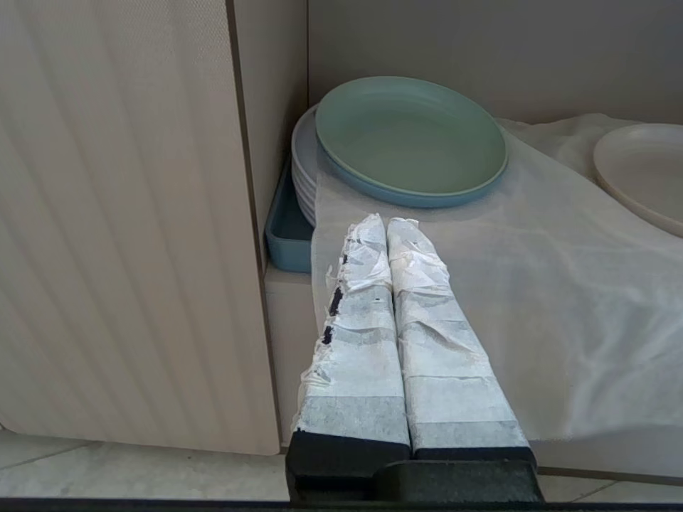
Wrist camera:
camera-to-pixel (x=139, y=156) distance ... 11.7 in
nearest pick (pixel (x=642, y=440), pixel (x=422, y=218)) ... pixel (x=422, y=218)
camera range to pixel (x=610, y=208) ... 16.2 in
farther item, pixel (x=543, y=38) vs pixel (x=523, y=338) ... pixel (x=543, y=38)
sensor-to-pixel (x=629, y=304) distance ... 14.9 in
